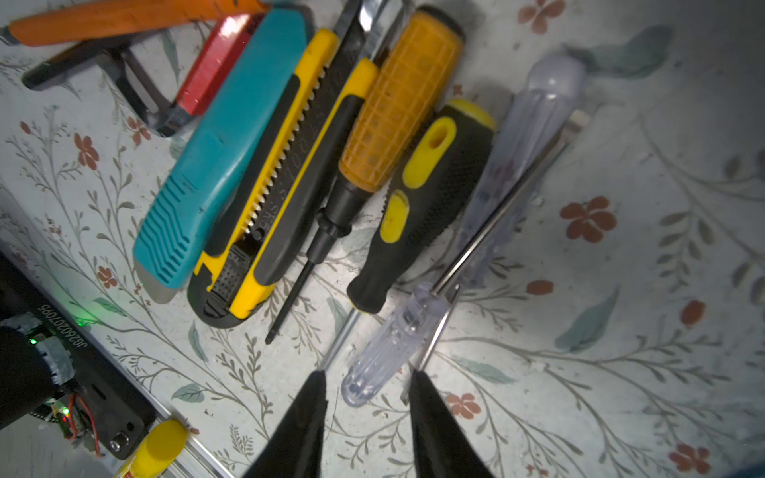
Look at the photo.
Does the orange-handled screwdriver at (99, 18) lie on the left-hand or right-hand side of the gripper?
Left, that's it.

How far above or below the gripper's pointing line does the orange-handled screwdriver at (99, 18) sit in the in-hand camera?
Around 11.3 centimetres up, I think.

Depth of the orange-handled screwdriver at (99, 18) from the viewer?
I'd say 11.3 centimetres.

